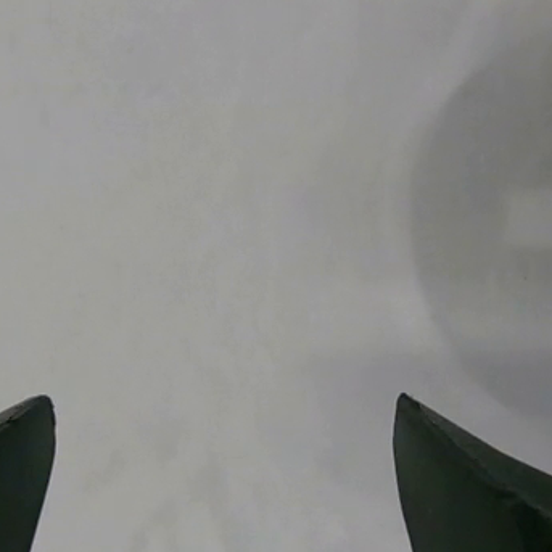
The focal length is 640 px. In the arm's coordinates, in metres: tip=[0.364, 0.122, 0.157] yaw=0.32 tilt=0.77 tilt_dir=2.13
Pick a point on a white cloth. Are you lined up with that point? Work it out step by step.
White cloth: pixel (221, 201)
Spot straight below the gripper: (306, 336)
Offset right in the image ≈ -0.040 m
Offset up in the image ≈ 0.061 m
Image right, in the arm's axes = (cos(yaw), sin(yaw)) = (cos(0.32), sin(0.32)) = (0.949, 0.315)
Image up, in the arm's axes = (-sin(yaw), cos(yaw)) = (-0.315, 0.949)
Move = offset right · image right + offset up · image up = -0.040 · (0.949, 0.315) + 0.061 · (-0.315, 0.949) = (-0.057, 0.045) m
Target = tip + move = (0.364, 0.122) + (-0.057, 0.045) = (0.307, 0.167) m
Length of the move = √((-0.057)² + 0.045²) = 0.073 m
Lined up (within 0.02 m)? 0.073 ≥ 0.02, so no
